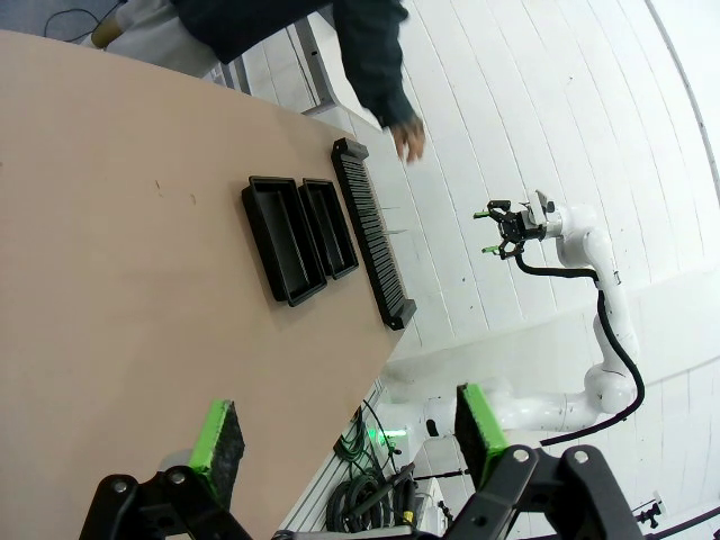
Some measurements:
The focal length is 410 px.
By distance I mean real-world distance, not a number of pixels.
The segment joining pixel 448,125 and pixel 443,134 has a length of 0.06 meters.
The estimated depth of pixel 100,377 from the camera is 0.28 meters.
Looking through the camera, pixel 187,420 is about 0.36 meters away.
The actual distance between pixel 485,225 and pixel 187,420 is close to 1.90 meters.
The real-world distance between pixel 628,160 and pixel 100,377 is approximately 2.27 meters.
Pixel 443,134 has a depth from the camera of 2.03 meters.
